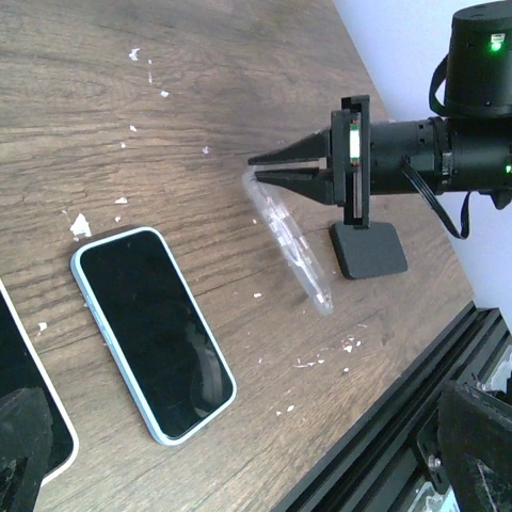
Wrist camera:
In the photo, the phone located at 162,344 is found to the left of the gripper.
The distance from the camera to the phone located at 162,344 is 30 centimetres.
